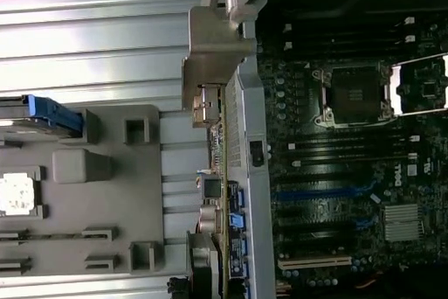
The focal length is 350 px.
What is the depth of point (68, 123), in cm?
34.4
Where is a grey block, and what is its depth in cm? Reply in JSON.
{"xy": [75, 164], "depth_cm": 28.6}
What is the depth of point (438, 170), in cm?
42.1
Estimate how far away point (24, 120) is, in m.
0.278
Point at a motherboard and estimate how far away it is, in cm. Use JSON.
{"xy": [368, 119], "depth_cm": 41.3}
